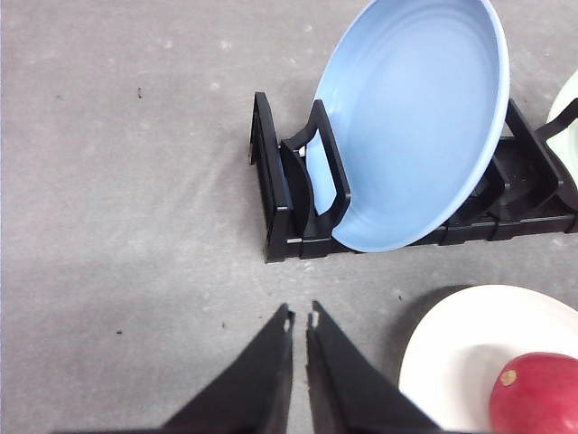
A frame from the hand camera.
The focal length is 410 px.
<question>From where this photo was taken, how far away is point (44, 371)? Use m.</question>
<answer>0.274 meters</answer>
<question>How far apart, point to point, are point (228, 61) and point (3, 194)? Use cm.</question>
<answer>27.0 centimeters</answer>
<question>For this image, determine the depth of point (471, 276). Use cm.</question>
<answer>37.1 centimeters</answer>
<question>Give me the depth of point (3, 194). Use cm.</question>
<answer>34.1 centimeters</answer>
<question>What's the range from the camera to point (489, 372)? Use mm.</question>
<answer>325 millimeters</answer>
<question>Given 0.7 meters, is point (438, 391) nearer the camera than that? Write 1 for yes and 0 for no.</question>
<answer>1</answer>
